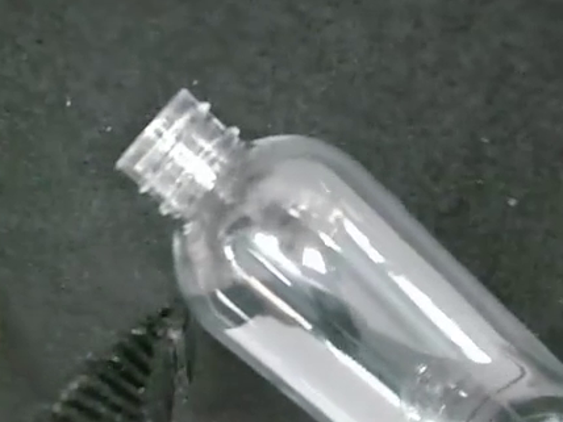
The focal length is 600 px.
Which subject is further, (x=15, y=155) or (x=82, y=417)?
(x=15, y=155)

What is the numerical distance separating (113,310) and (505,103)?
0.323 ft

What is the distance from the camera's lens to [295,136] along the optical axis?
0.399 ft

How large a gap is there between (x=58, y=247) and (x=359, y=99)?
3.02 inches

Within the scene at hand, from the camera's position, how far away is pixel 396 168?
12.3 centimetres

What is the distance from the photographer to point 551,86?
0.114 m

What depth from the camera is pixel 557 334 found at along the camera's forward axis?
0.447 feet

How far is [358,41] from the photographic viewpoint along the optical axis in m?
0.114

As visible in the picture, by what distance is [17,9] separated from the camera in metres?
0.116

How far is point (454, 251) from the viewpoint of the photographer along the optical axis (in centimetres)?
13.0

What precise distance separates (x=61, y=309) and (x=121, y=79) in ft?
0.200

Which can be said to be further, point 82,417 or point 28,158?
point 28,158

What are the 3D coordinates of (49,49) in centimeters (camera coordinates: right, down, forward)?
(-4.6, -3.2, 11.9)

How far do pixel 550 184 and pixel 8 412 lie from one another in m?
0.149

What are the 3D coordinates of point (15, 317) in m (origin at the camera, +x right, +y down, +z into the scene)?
(-0.067, 0.027, 0.148)

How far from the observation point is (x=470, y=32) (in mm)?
111

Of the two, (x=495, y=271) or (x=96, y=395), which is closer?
(x=96, y=395)

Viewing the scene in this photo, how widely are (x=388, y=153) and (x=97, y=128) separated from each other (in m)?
0.061

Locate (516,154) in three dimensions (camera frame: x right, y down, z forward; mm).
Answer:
(46, -11, 120)

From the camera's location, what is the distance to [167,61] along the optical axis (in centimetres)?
11.8
